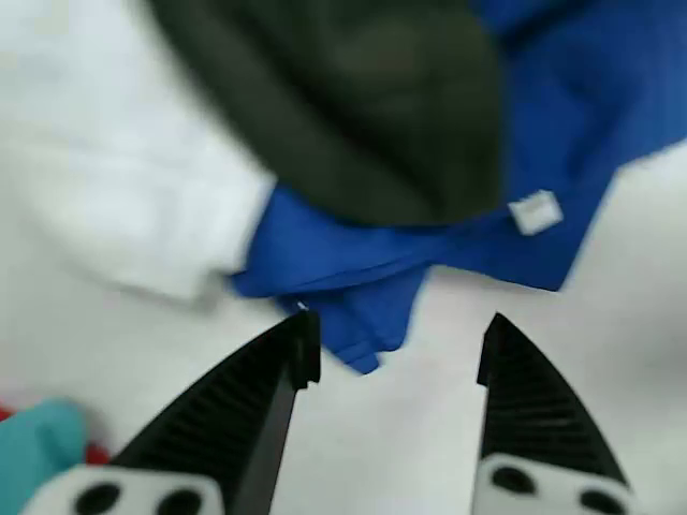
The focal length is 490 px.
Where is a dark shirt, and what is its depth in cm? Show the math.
Location: (365, 107)
Endpoints: (220, 112), (501, 112)
Size in the image = 501 - 220 = 281 px
Physical size ≈ 9.9 cm
Depth = focal length × physical size / size in the image = 490 × 9.9 / 281 = 17.3 cm
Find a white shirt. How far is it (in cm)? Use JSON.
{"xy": [130, 193], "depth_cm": 18.9}
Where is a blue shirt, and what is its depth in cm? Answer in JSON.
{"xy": [429, 259], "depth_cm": 19.4}
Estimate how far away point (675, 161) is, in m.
0.175
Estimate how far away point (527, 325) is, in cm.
20.7
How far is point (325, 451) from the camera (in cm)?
24.2
